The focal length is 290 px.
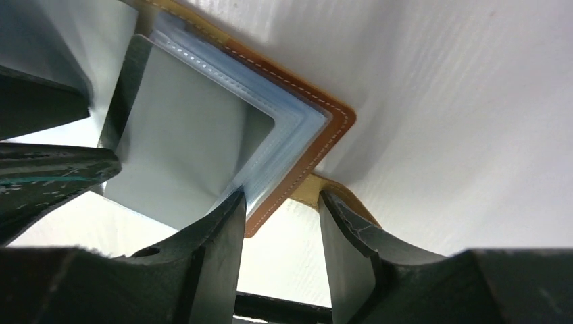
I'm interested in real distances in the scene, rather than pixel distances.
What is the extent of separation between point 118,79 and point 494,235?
20.8 cm

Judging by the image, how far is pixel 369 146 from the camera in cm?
13.3

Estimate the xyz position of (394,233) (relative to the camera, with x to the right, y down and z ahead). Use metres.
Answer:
(0.064, 0.041, 0.171)

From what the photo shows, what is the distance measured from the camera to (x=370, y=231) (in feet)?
0.298

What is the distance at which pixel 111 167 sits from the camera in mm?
117

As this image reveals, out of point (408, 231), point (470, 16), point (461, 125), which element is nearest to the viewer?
point (470, 16)

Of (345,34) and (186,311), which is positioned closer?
(186,311)

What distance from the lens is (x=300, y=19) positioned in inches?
3.97

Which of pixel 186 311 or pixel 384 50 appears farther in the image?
pixel 384 50

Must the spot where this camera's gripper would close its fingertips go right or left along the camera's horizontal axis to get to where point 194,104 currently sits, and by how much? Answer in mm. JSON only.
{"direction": "left", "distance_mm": 36}

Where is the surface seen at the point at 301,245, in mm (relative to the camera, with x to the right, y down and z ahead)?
(10, 52, 183)

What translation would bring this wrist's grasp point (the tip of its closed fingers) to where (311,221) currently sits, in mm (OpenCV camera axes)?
(17, 17, 19)

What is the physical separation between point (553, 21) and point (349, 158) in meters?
0.084

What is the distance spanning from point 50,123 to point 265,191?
0.095 metres

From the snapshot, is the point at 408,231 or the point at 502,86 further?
the point at 408,231

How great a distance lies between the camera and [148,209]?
158mm

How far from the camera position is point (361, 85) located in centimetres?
11.5

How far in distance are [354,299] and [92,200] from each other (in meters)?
0.163

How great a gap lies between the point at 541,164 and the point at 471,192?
1.22 inches

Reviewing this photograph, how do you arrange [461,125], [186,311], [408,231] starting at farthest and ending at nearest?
[408,231] → [461,125] → [186,311]

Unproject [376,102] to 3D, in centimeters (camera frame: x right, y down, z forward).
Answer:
(3.7, -2.5, 11.9)

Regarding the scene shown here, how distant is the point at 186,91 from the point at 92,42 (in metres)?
0.038

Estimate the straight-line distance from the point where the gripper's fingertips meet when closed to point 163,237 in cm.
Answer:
9.2

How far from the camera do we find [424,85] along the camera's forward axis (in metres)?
0.113

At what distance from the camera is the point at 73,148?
10.2 centimetres

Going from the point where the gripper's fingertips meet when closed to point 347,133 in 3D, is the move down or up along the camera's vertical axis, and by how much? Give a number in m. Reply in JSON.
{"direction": "up", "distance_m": 0.030}

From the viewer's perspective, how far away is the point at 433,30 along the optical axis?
3.95 inches
